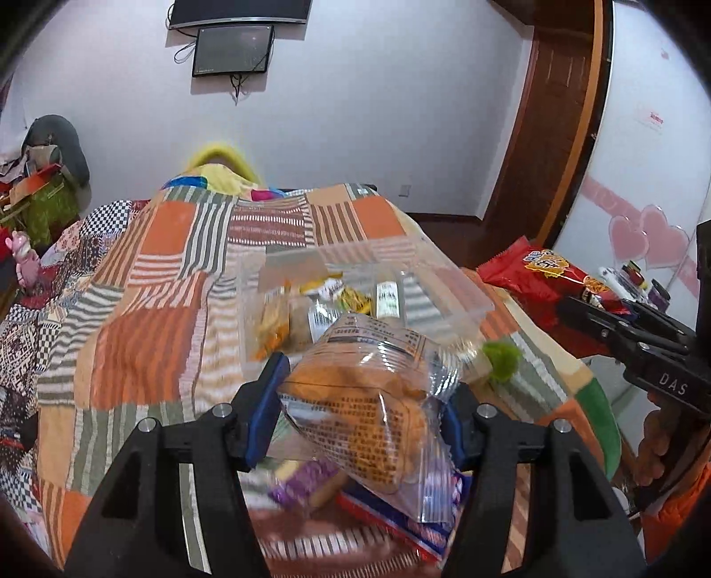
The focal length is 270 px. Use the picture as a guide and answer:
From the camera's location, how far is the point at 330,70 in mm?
1161

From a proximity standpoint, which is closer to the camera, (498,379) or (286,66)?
(498,379)

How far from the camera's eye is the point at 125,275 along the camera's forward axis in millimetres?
416

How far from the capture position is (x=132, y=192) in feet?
3.680

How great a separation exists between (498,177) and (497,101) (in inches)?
26.85

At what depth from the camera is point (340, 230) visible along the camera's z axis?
0.662 m

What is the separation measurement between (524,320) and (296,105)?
4.924ft

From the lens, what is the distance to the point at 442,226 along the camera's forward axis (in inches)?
83.62

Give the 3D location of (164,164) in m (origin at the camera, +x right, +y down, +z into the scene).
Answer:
(-1.068, -0.689, 1.131)

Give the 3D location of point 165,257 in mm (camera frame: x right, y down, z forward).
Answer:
(-414, -67, 488)

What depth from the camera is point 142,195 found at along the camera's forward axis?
1168mm

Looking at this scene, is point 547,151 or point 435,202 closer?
point 547,151

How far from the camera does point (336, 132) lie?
143.6cm

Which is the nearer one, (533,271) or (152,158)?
(533,271)

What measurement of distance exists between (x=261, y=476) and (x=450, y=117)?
6.920 ft

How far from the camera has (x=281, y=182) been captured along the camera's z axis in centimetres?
152.0

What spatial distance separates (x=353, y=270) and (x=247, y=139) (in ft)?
4.413

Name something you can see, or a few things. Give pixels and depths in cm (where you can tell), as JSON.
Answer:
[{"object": "patchwork bedspread", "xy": [178, 276], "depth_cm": 45.4}, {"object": "clear plastic box", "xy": [467, 298]}, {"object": "blue-and-red packet", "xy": [400, 520]}, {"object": "purple packet", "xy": [302, 480], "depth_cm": 16.2}]
